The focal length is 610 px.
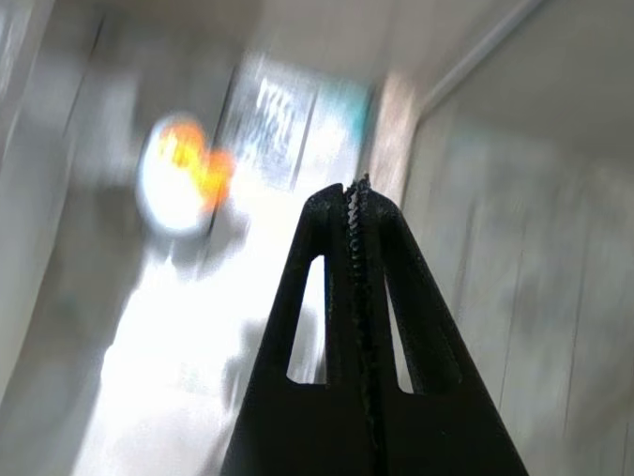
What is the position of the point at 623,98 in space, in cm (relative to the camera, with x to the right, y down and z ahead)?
(31.7, -14.5, 63.7)

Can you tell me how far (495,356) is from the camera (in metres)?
0.717

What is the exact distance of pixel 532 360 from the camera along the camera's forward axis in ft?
2.379

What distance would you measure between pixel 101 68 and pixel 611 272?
2.215ft

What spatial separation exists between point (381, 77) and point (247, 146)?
0.179 metres

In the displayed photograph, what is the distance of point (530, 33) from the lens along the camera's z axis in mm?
576

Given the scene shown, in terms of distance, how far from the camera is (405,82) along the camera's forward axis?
69.4cm

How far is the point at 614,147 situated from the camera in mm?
726

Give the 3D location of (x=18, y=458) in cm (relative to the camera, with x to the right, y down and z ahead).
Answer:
(-29.0, 21.3, 56.7)

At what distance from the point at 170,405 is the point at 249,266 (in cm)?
17.8

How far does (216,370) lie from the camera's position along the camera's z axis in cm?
65.2

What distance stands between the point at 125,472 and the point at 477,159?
542 mm

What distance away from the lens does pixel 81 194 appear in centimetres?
67.5

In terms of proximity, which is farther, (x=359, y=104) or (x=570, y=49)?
(x=359, y=104)

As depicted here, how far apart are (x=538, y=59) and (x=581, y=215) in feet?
0.887

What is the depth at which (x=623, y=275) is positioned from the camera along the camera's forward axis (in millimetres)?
783

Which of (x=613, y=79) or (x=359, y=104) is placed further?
(x=359, y=104)

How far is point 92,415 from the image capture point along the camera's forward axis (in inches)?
23.65

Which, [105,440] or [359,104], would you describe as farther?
[359,104]

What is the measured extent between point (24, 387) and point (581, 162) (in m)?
0.696

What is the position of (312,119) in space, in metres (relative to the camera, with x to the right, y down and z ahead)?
(-0.007, -0.149, 0.759)
